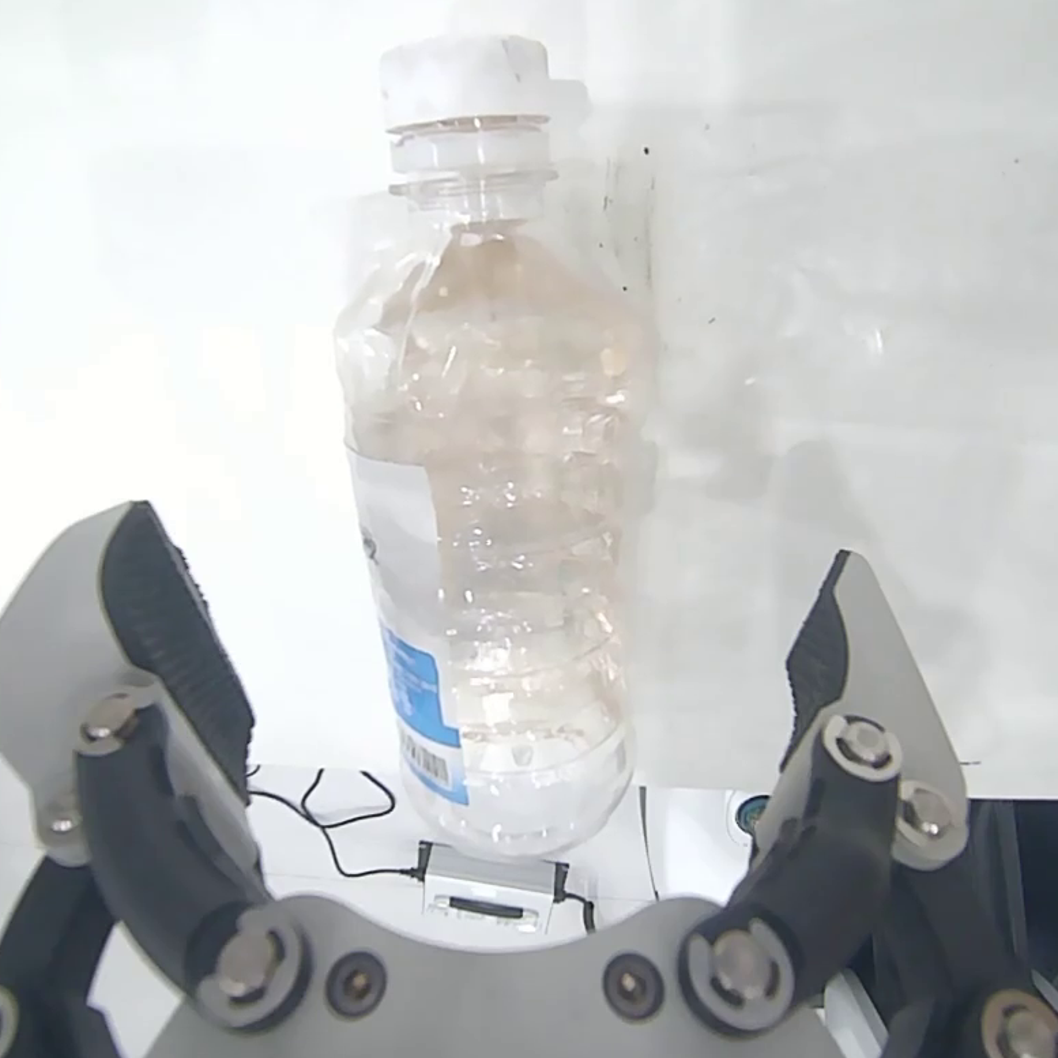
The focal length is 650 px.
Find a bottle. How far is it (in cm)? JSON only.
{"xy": [490, 368], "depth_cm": 16.9}
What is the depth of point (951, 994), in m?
0.07
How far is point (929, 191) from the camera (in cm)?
13.9
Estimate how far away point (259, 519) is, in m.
0.20
